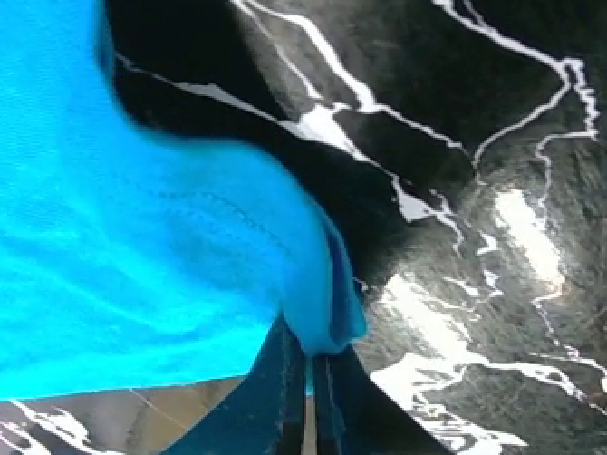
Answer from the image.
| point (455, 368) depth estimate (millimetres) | 148 |
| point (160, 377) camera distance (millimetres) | 183 |
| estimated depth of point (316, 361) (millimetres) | 119 |
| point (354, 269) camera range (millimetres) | 131 |
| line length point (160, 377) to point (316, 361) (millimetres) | 77 |
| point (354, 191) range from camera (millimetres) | 115 |
